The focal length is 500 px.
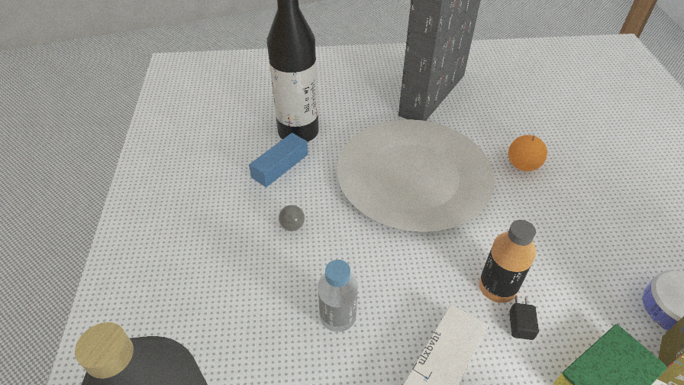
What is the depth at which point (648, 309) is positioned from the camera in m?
0.660

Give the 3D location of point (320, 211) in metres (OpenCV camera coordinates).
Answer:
(-0.034, 0.030, 0.785)

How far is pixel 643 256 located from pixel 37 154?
7.766 ft

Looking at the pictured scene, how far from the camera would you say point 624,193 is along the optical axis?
81.3 cm

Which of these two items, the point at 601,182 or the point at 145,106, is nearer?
the point at 601,182

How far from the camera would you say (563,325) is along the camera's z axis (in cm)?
65.4

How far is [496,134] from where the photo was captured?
91.1 cm

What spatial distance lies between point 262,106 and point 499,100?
1.524ft

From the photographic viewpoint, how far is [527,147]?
2.650ft

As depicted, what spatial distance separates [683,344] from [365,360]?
0.367 meters

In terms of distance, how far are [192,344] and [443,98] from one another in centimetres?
64.2

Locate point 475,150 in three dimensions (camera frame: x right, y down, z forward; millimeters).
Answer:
(231, -72, 858)

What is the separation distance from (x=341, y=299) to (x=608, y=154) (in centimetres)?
58.3

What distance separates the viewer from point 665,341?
0.625 metres

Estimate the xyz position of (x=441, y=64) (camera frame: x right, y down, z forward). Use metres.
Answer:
(0.175, -0.225, 0.873)

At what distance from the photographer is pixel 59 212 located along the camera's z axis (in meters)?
2.001

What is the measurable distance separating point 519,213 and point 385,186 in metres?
0.215

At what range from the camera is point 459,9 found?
830 mm

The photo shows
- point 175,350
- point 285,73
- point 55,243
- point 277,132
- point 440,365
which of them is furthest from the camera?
point 55,243

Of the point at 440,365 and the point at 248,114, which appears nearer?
the point at 440,365

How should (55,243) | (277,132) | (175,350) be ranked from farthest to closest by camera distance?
(55,243) → (277,132) → (175,350)

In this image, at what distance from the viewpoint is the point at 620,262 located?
0.722 meters

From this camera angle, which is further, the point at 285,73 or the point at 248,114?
the point at 248,114
